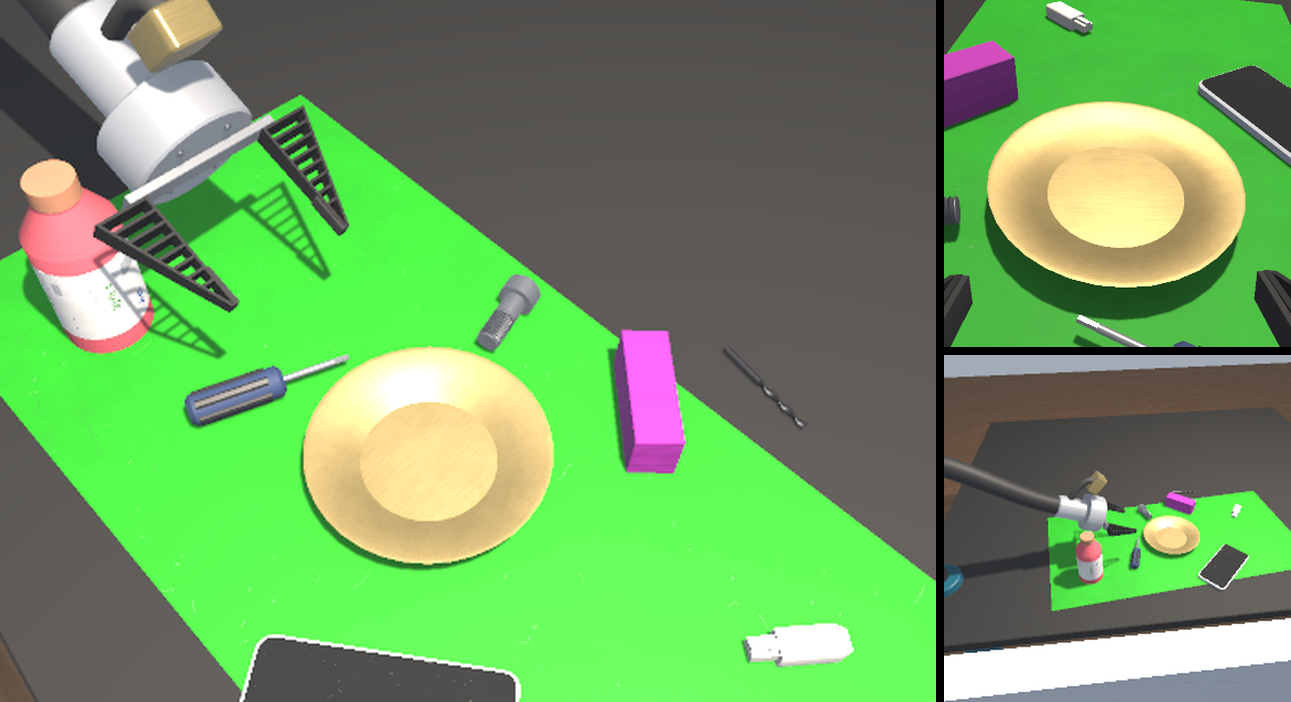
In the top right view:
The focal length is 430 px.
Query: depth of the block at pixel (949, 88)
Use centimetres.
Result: Around 28 cm.
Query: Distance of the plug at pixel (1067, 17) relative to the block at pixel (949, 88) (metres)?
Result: Best guess: 0.17 m.
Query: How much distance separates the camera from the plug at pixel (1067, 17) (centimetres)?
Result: That's 41 cm.
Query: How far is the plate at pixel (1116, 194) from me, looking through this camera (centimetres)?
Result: It's roughly 26 cm from the lens.
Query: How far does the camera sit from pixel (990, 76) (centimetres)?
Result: Close to 30 cm.
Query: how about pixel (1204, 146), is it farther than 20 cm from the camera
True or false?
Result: True.
